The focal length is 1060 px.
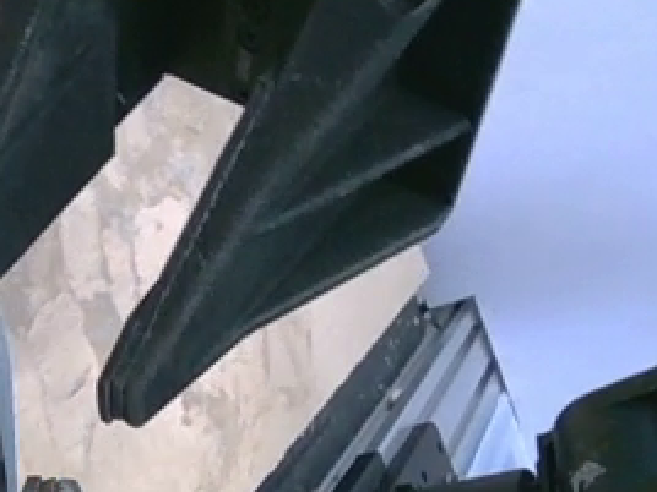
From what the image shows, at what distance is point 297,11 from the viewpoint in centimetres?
21.2

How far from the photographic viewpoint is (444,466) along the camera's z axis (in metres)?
0.591

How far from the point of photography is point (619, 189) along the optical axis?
74.1 cm

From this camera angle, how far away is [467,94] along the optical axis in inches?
7.69

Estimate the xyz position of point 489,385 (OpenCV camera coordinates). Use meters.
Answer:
(0.104, 0.096, 0.758)

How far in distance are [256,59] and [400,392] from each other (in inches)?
15.46

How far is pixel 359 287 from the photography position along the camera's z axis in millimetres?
592

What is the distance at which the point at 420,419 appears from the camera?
0.602m

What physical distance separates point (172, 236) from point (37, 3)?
0.237m

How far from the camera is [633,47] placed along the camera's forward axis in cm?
71.9

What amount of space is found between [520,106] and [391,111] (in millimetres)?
568

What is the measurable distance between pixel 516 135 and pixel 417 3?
1.968 ft

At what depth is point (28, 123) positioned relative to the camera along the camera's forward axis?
0.600 feet

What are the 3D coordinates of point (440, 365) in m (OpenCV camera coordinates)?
(0.064, 0.074, 0.676)

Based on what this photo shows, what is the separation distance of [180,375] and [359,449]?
35.2 cm

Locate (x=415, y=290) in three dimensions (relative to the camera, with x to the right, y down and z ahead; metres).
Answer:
(0.050, 0.028, 0.691)

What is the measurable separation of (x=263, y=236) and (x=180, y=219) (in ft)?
0.817

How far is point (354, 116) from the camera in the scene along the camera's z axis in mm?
181
